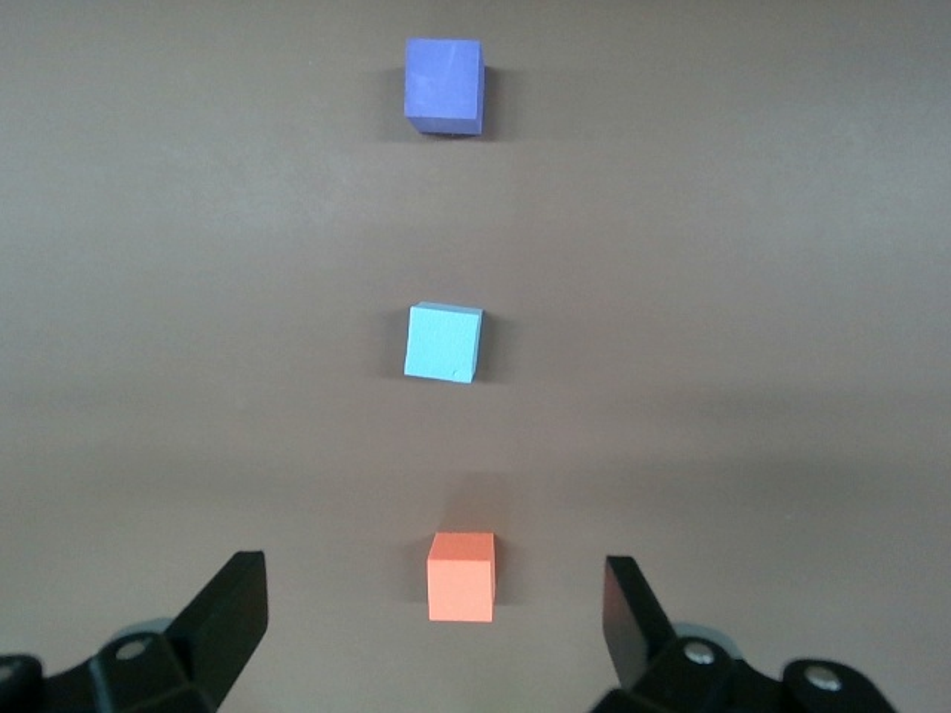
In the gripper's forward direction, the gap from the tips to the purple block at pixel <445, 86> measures 32.5 cm.
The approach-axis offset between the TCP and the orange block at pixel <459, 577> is 35.0 cm.
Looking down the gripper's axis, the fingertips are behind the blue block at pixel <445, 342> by 32.6 cm.
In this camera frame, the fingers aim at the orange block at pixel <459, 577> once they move down.
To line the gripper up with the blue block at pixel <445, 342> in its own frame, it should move 1.5 cm left and 3.6 cm up.
